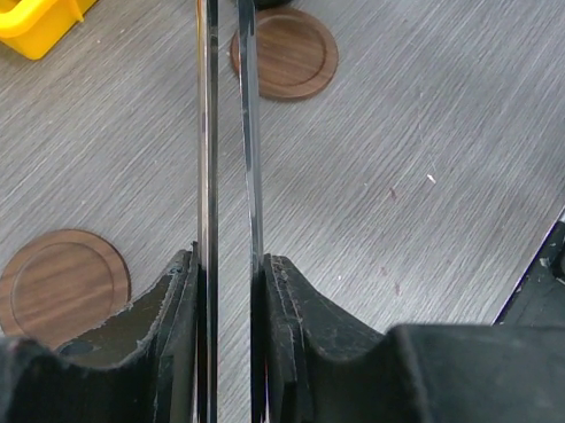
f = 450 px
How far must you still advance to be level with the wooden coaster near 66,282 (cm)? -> roughly 7.9 centimetres
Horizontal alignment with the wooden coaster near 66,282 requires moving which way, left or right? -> left
